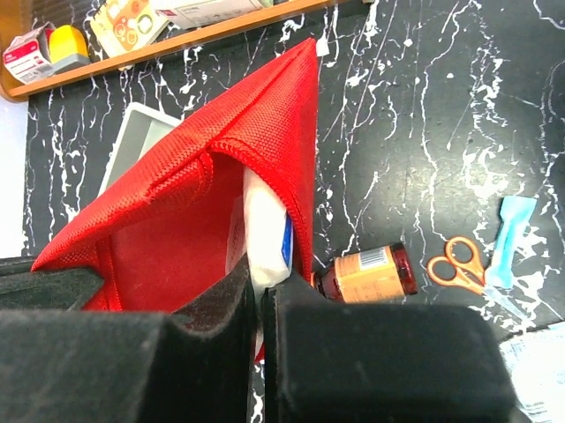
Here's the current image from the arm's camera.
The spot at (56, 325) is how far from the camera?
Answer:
about 3.2 cm
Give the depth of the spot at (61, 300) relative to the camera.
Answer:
about 13.5 cm
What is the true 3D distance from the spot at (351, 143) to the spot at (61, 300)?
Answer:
about 26.5 cm
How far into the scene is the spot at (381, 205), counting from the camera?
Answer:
about 31.8 cm
